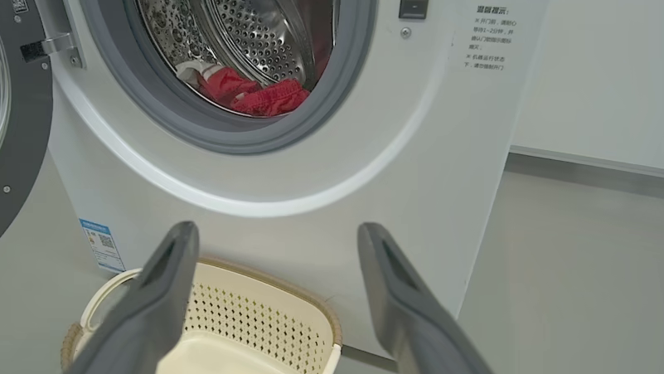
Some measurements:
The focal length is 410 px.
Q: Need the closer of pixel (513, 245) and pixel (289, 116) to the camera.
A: pixel (289, 116)
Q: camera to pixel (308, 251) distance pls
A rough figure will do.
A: 0.47 m
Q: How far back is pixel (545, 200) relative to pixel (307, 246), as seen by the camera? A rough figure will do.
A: 0.45 m
